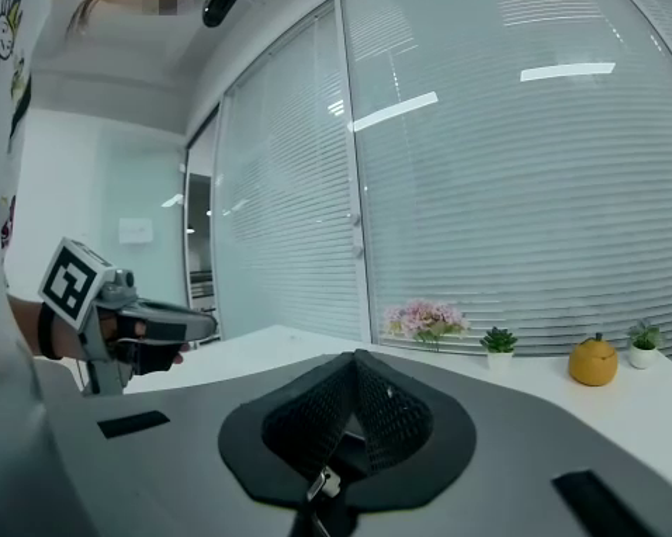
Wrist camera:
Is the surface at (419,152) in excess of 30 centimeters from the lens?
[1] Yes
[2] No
1
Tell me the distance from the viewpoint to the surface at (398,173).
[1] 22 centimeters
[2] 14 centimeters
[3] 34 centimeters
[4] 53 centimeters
4
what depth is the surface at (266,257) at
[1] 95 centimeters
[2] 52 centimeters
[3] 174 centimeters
1
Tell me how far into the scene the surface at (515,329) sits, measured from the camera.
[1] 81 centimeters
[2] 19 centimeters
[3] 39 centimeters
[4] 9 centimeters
3
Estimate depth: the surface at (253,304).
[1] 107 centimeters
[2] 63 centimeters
1
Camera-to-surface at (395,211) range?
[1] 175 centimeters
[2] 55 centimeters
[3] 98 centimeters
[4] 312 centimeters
2
